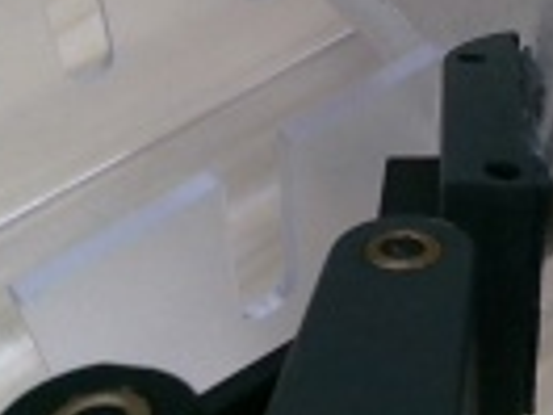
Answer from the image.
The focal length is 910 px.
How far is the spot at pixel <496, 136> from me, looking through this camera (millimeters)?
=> 91 millimeters
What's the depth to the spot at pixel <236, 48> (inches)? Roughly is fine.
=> 8 inches
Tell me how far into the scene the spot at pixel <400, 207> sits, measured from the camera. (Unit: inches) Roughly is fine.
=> 4 inches
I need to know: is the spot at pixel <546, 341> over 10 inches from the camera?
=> no
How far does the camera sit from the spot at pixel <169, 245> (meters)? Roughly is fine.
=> 0.13 meters
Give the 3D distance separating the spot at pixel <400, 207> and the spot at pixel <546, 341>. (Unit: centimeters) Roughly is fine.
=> 10 centimeters
